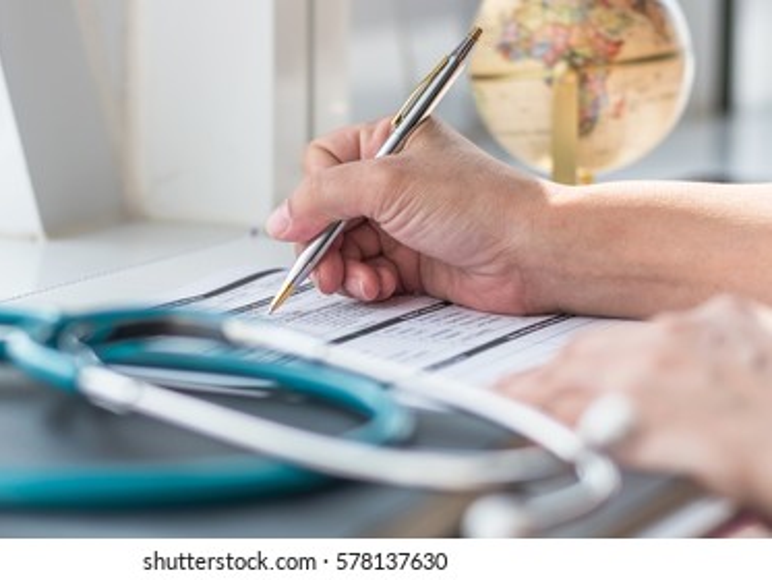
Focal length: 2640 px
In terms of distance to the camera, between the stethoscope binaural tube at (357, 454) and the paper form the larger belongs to the paper form.
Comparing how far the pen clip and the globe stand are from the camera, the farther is the globe stand.
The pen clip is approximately 0.3 cm in width.
